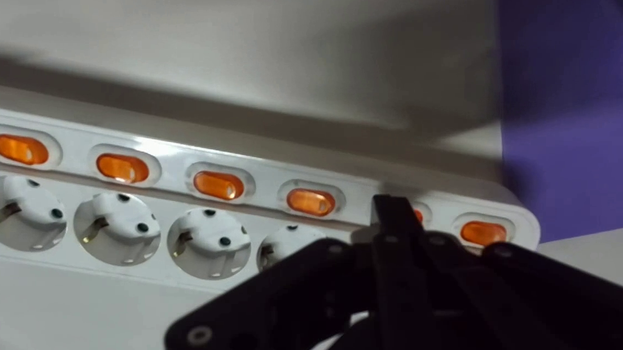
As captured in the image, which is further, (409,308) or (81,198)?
(81,198)

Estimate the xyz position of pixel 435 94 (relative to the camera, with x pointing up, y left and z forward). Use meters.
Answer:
(0.040, -0.062, 0.200)

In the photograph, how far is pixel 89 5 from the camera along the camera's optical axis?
0.608 ft

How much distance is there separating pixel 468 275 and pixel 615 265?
20.5cm

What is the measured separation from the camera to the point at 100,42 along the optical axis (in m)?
0.192

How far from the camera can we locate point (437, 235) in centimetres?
12.9

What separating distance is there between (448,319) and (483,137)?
0.455 ft

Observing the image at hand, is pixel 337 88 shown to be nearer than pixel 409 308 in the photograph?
No

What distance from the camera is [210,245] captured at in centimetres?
21.1

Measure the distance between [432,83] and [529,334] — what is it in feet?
0.470

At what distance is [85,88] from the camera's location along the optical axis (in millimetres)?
200

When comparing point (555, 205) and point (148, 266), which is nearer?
point (148, 266)

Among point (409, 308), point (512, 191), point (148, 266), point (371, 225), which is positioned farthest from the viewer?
point (512, 191)

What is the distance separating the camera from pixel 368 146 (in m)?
0.210

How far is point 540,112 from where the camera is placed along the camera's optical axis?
0.664ft

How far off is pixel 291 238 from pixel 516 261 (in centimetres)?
11.6

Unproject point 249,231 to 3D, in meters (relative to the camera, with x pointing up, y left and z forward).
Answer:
(-0.027, 0.029, 0.188)

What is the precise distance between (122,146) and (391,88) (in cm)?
12.7

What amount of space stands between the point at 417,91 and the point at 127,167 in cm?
13.9

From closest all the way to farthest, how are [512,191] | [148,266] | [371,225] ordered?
[371,225]
[148,266]
[512,191]

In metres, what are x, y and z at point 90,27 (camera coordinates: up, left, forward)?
(0.068, 0.102, 0.189)

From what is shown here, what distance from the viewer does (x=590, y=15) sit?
0.604 feet

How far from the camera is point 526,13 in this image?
184 millimetres
